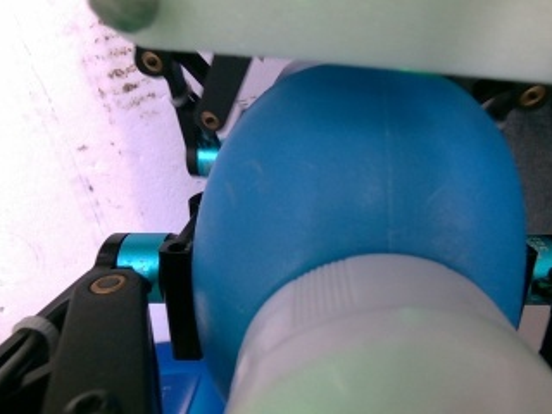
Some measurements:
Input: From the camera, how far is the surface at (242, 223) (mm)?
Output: 79 mm
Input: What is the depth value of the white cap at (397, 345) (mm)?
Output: 50 mm
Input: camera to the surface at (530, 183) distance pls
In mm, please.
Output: 348 mm
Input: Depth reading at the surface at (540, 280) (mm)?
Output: 91 mm
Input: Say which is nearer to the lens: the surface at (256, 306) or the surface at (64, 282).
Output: the surface at (256, 306)
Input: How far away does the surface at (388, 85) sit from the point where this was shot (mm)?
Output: 79 mm
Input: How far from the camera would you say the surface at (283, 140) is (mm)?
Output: 77 mm
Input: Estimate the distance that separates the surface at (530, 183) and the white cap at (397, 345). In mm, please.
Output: 379 mm
